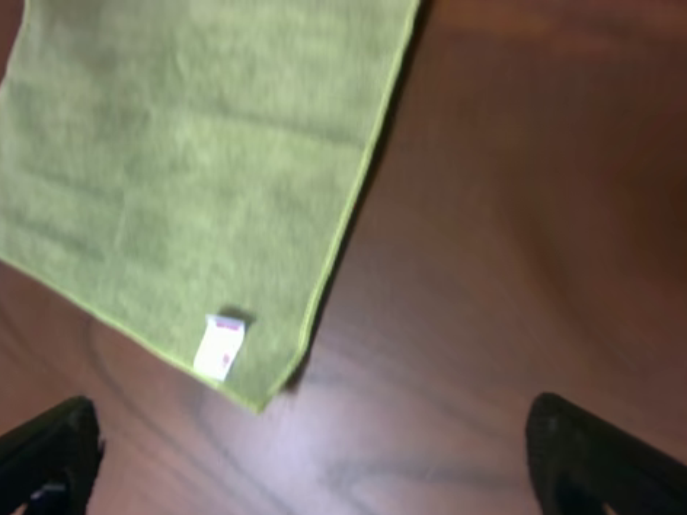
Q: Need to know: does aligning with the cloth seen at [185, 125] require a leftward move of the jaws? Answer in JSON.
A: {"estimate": true}
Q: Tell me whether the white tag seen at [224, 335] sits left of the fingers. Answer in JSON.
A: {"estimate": true}
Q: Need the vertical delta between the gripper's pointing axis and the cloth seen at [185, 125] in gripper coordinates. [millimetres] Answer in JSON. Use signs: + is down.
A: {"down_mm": -26}
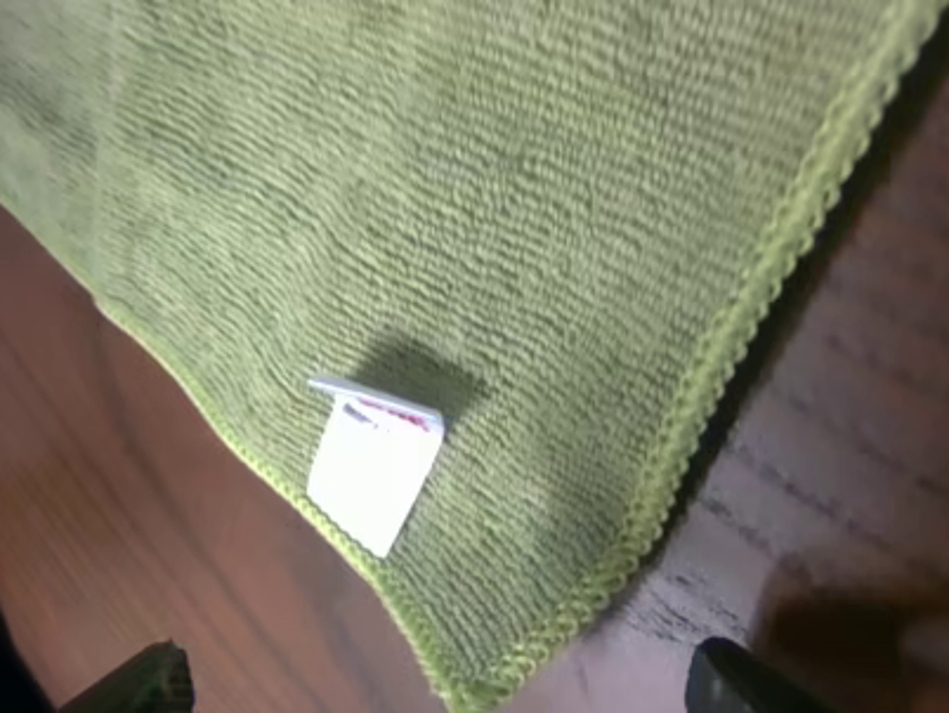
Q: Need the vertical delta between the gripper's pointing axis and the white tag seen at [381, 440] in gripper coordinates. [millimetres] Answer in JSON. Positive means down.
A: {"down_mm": -15}
